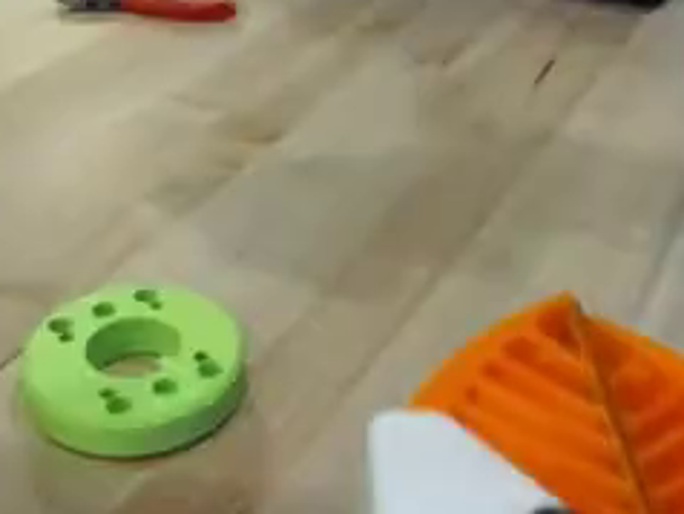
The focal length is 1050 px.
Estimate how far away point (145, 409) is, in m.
0.391
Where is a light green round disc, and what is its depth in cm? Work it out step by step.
Position in the image: (133, 354)
Opposite edges: (21, 370), (242, 370)
Apparent span = 242 - 21 = 221 px
True span ≈ 8.6 cm
Depth = focal length × true span / apparent span = 1050 × 8.6 / 221 = 40.9 cm
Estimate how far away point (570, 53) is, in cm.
71.1
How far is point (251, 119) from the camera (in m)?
0.628
